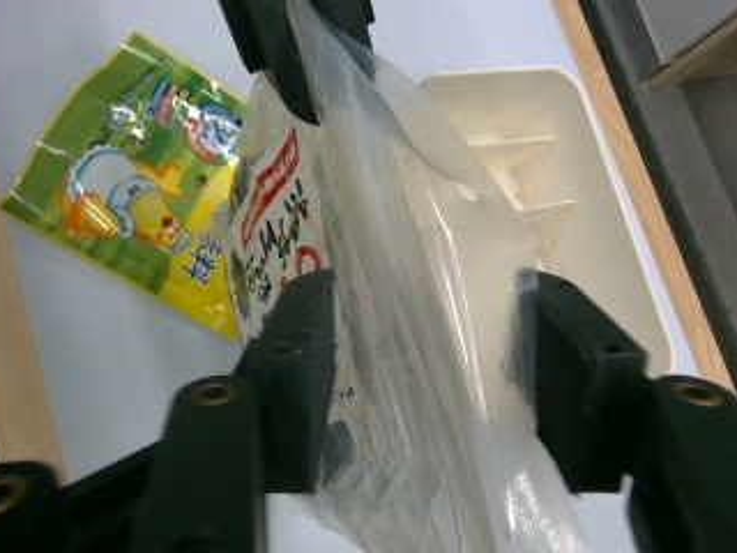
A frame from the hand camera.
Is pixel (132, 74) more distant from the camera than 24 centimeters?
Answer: yes
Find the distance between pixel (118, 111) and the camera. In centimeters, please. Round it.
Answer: 31 centimeters
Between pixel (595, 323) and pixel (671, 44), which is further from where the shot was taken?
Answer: pixel (671, 44)
